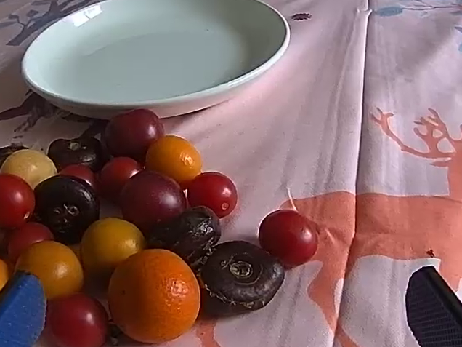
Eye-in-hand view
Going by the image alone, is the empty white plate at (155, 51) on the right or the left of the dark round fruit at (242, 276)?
left
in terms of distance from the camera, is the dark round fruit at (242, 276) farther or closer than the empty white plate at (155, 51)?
closer
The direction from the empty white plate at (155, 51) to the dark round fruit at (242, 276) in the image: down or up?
down
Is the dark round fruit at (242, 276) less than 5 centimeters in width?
yep
